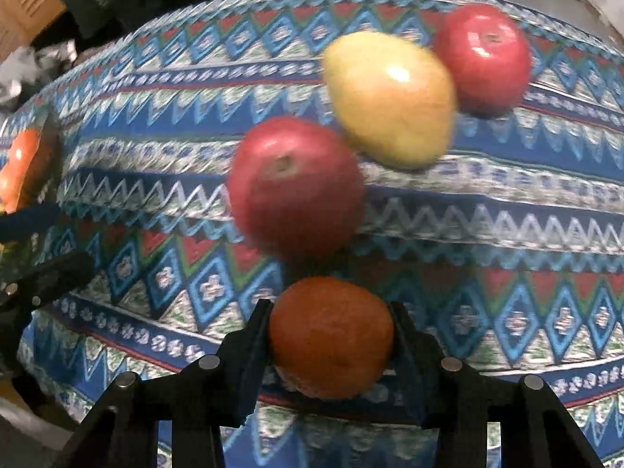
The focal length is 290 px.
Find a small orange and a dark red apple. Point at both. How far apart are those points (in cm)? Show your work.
Small orange: at (329, 329), depth ≈ 9.0 cm
Dark red apple: at (295, 185), depth ≈ 11.0 cm
Difference in the image plane ≈ 5.1 cm
Depth difference = 11.0 − 9.0 = 2.0 cm
Total distance = √(difference in the image plane² + depth difference²) = √(5.1² + 2.0²) = 5.5 cm
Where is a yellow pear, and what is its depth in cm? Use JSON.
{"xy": [391, 92], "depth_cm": 11.5}
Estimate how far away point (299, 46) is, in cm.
19.3
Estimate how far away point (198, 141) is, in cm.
18.4
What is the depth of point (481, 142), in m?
0.163
